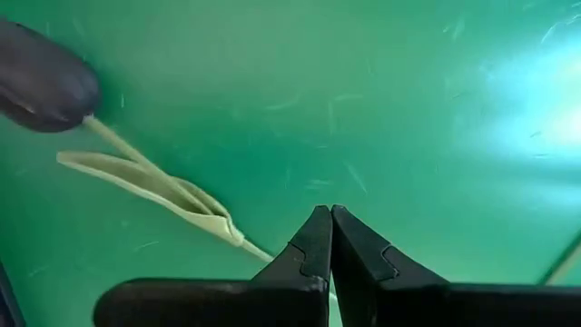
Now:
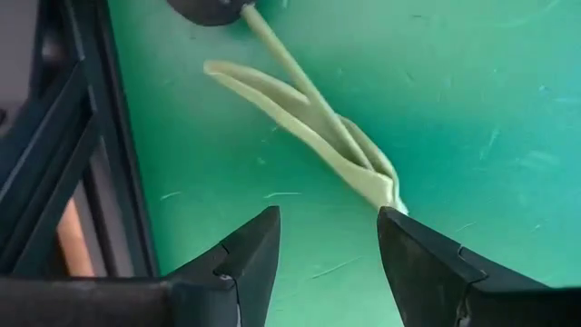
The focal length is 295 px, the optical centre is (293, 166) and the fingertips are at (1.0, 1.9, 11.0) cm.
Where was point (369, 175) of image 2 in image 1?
[210, 218]
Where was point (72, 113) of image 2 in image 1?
out of view
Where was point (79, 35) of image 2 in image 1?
out of view
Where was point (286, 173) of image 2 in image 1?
[148, 228]
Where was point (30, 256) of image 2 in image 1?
out of view
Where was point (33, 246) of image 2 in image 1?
out of view
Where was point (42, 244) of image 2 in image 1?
out of view
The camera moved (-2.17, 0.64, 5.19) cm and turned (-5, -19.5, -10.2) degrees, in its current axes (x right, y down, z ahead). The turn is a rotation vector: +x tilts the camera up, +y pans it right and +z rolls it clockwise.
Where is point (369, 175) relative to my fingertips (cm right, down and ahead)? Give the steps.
In image 1: (210, 218)
Lens distortion: small
Corrected for the turn = (210, 218) rotated by (5, 19.5, 10.2) degrees = (307, 184)
Parallax in x = 307 − 369 = -62 px
Pixels from centre = 307 − 293 = 14 px
Depth = (focal length × move right − pixels from centre × move ahead) / parallax = (295 × (-2.17) − 14 × 5.19) / (-62) = (-640.15 − 72.66) / (-62) = -712.81 / (-62) = 11.5 cm
Right of the camera = (x − centre x) × depth / focal length = (369 − 293) × 11.5 / 295 = 3.0 cm
Down from the camera = (y − centre y) × depth / focal length = (175 − 166) × 11.5 / 295 = 0.4 cm
Offset = (right, down, depth) − fingertips = (3.0, 0.4, 11.5) − (1.0, 1.9, 11.0) = (2.0, -1.5, 0.5) cm
Is that point where the fingertips would close? maybe
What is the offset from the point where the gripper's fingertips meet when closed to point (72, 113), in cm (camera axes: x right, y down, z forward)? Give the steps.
In image 1: out of view, so can't triangulate
Depth by eye ≈ 10.7 cm
Right of the camera = (x − centre x) × depth / focal length = (72 − 293) × 10.7 / 295 = -8.0 cm
Down from the camera = (y − centre y) × depth / focal length = (113 − 166) × 10.7 / 295 = -1.9 cm
Offset = (right, down, depth) − fingertips = (-8.0, -1.9, 10.7) − (1.0, 1.9, 11.0) = (-9.0, -3.8, -0.3) cm
Is that point where the fingertips would close? no
